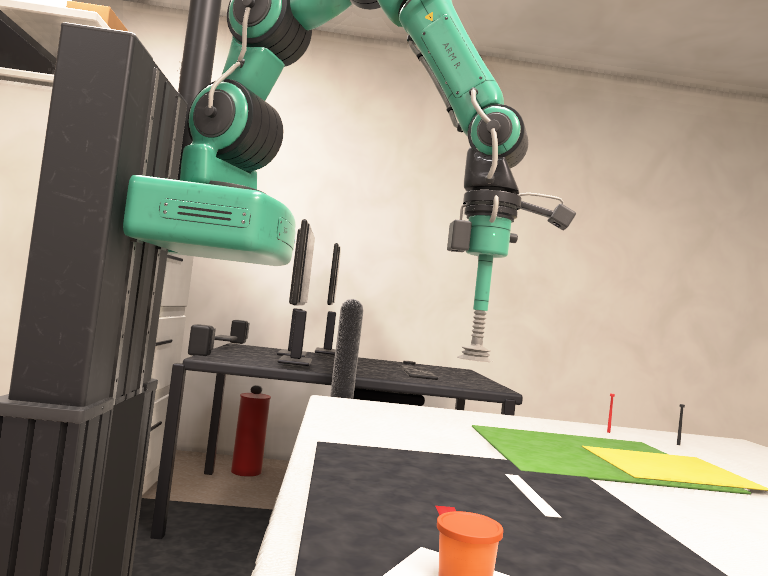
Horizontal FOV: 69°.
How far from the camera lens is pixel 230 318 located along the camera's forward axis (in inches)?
145.73

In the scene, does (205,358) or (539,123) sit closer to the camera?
(205,358)

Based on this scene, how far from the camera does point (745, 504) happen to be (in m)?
1.276

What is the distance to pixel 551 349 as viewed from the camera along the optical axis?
386.5cm

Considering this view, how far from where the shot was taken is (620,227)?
3929mm

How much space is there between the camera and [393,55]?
3838 mm

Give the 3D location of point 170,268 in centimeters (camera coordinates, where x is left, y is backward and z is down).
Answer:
(104.4, -273.5, -9.5)

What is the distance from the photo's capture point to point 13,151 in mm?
2208

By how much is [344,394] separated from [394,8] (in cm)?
161.9

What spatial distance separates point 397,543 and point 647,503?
0.662m

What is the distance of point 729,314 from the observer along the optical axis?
156.42 inches

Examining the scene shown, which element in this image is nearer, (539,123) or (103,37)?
(103,37)

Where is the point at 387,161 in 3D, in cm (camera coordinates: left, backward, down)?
(-2.4, -381.4, -86.2)

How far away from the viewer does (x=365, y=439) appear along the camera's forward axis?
1.479 metres

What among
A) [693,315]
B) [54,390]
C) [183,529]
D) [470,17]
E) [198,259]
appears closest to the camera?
[54,390]

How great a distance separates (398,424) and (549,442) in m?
0.456

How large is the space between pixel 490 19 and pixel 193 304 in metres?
2.601

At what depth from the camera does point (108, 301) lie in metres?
0.708

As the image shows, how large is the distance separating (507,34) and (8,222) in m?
2.978

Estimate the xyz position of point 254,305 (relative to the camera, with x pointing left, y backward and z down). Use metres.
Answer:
(0.860, -3.716, 0.116)

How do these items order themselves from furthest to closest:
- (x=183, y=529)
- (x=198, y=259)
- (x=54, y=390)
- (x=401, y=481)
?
(x=198, y=259)
(x=183, y=529)
(x=401, y=481)
(x=54, y=390)

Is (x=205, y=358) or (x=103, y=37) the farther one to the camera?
(x=205, y=358)

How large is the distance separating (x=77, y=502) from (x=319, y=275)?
309.8cm
